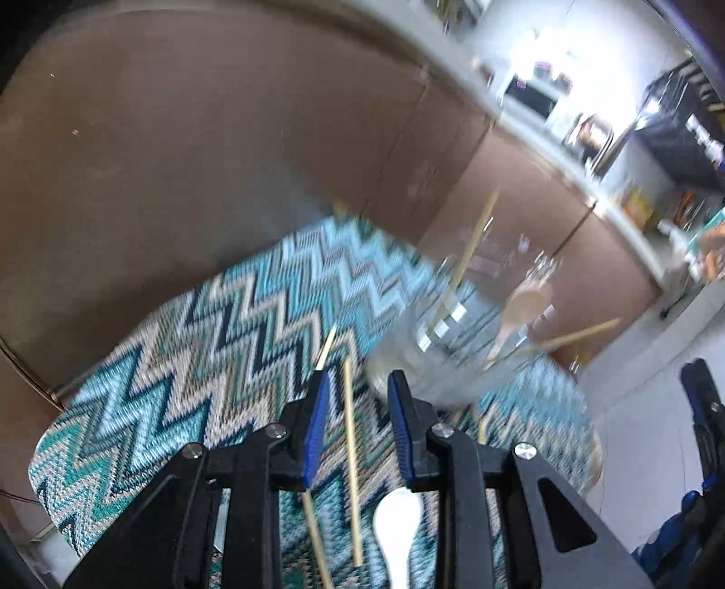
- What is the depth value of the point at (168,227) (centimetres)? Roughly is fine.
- 19 centimetres
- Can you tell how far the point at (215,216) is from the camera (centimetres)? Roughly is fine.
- 23 centimetres
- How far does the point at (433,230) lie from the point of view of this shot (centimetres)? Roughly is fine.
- 105 centimetres
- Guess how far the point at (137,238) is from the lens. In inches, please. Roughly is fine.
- 7 inches
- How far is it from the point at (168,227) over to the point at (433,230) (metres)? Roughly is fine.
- 1.01 metres
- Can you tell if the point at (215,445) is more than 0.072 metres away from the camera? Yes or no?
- yes
